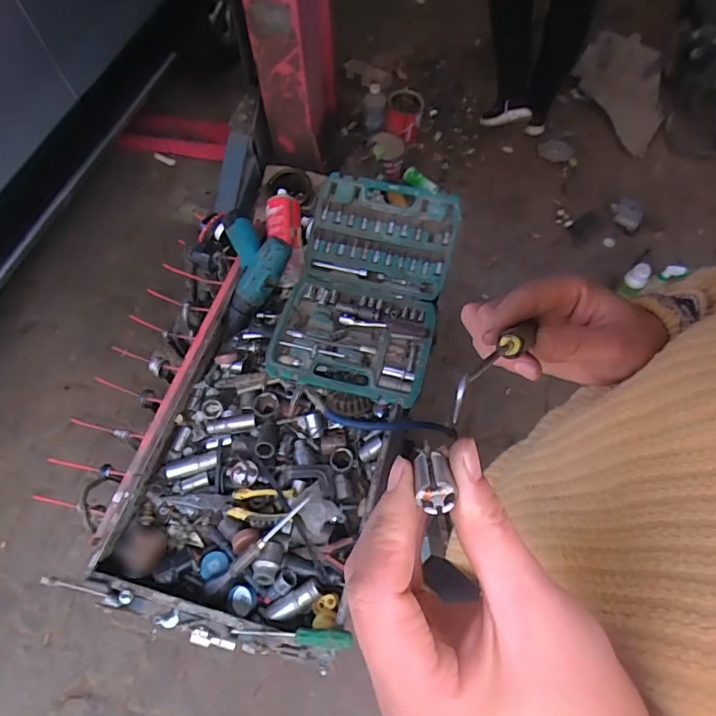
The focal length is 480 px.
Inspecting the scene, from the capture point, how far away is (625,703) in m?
0.17

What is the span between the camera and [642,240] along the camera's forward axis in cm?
189.5

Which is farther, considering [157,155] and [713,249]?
[713,249]

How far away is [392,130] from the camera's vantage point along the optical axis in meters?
1.83

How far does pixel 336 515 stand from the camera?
0.71m

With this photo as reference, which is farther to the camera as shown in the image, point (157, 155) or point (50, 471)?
point (157, 155)

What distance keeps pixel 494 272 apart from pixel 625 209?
734mm

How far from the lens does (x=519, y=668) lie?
6.21 inches

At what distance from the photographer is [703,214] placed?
2030mm

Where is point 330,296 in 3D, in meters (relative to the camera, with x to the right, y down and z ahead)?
(-0.046, -0.104, 0.801)

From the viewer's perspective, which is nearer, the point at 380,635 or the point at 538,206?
the point at 380,635

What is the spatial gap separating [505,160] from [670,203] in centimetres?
77.7

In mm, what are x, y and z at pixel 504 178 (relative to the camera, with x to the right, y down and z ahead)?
(603, -740, 1926)

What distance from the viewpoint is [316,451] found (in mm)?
764

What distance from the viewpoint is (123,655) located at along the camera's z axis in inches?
47.58

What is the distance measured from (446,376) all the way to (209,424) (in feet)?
3.26

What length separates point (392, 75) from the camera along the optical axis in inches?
75.64

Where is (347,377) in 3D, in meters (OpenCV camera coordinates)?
(-0.017, 0.029, 0.759)

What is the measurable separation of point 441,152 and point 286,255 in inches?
54.53

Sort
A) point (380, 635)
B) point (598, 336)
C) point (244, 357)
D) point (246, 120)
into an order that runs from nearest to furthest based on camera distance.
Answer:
point (380, 635) < point (598, 336) < point (244, 357) < point (246, 120)

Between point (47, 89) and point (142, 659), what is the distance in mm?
1484

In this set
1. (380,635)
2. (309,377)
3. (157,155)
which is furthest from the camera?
(157,155)

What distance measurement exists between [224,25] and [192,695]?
195.8 cm
